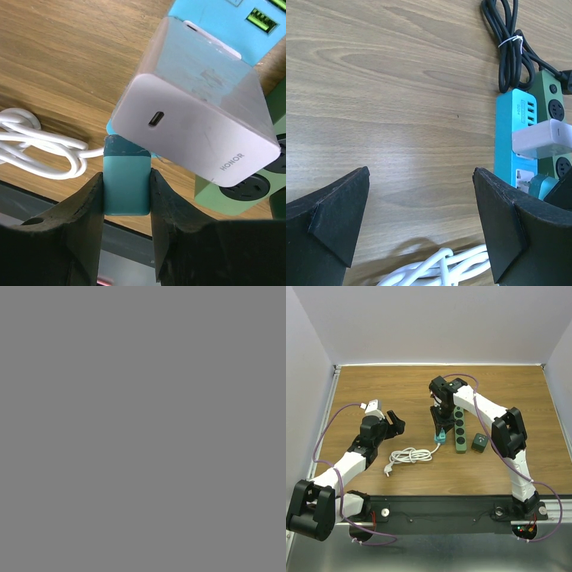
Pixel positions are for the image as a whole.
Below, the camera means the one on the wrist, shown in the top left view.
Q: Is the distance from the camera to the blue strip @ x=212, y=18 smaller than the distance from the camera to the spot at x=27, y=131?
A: yes
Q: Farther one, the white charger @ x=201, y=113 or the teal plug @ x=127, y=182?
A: The teal plug is farther.
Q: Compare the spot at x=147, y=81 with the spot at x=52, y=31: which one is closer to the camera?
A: The spot at x=147, y=81 is closer.
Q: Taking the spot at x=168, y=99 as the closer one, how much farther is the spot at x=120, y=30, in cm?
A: The gap is 6.8 centimeters.
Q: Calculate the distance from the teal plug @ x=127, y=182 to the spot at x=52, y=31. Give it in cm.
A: Around 11.4 centimeters, point to point.
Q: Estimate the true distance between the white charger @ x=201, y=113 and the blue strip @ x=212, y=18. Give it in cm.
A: I get 5.5 centimeters.
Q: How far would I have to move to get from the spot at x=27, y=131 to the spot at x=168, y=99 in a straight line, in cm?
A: Roughly 16.9 centimeters in a straight line.
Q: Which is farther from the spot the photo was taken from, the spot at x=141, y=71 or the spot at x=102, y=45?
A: It's the spot at x=102, y=45.
